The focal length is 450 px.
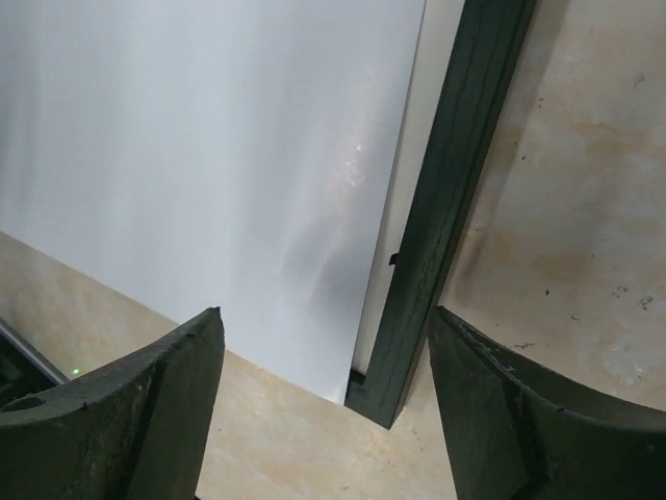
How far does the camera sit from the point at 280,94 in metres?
0.166

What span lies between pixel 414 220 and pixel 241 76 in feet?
0.284

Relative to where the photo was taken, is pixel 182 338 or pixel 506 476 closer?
pixel 506 476

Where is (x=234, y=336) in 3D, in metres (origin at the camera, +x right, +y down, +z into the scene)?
(-0.049, 0.043, 0.223)

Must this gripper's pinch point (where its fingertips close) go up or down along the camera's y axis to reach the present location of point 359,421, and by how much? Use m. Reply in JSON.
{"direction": "down", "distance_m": 0.056}

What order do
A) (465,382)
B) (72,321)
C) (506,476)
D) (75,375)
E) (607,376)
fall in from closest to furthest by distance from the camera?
(506,476), (465,382), (607,376), (72,321), (75,375)

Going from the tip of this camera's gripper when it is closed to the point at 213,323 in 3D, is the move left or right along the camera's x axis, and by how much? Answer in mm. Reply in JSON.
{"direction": "left", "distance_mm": 33}

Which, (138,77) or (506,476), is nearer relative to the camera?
(506,476)

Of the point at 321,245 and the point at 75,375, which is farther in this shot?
the point at 75,375

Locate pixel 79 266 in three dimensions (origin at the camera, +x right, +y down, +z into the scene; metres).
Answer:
(-0.155, 0.010, 0.275)

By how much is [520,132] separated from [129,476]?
0.420 feet

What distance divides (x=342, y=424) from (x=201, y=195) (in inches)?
4.85

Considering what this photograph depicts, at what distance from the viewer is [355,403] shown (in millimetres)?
195

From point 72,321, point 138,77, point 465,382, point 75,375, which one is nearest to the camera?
point 465,382

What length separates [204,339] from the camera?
12.4 centimetres

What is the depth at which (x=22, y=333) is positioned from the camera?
36.2 centimetres

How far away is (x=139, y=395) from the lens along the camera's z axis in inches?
3.28

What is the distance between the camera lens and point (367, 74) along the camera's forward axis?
0.481 ft

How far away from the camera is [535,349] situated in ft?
0.490

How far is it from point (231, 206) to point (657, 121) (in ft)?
0.499

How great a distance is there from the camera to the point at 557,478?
6.3 centimetres

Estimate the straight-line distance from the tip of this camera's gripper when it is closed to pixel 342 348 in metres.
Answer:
0.046

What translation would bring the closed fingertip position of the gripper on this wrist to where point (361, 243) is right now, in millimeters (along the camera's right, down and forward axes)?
(13, -24, 20)

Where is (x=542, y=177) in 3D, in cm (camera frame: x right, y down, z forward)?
(6.2, -2.1, 13.1)

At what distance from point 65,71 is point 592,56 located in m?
0.232

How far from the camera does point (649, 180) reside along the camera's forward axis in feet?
0.387
